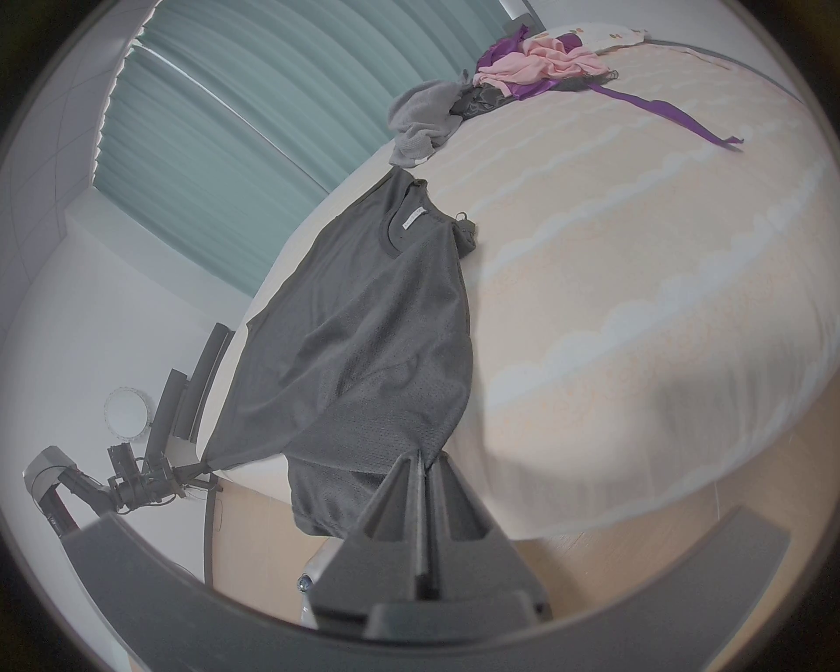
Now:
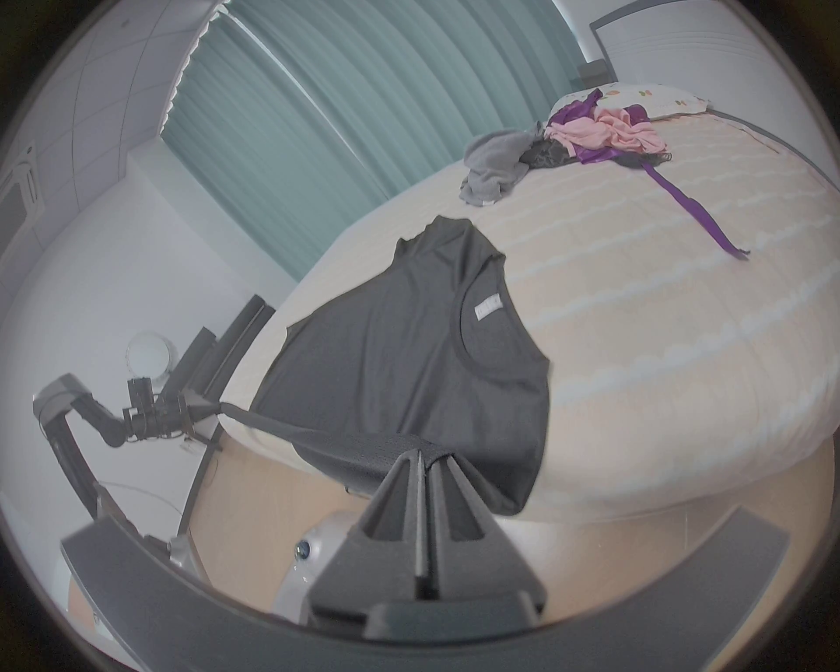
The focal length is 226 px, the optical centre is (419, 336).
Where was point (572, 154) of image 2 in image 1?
[507, 93]
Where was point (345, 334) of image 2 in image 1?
[284, 343]
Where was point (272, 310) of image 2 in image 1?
[234, 332]
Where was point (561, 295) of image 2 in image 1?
[523, 223]
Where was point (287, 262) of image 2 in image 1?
[242, 282]
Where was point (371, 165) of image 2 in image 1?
[306, 163]
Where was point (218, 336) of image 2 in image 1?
[189, 375]
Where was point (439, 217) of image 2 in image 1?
[371, 189]
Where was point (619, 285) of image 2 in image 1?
[600, 194]
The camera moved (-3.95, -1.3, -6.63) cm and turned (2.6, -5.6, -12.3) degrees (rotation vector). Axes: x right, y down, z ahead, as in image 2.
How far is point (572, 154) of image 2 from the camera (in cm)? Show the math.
Match in image 1: (507, 93)
Lens distortion: too large to triangulate
Depth ≈ 35.2 cm
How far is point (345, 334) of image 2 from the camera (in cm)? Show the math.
Match in image 1: (284, 343)
Lens distortion: too large to triangulate
Depth ≈ 39.9 cm
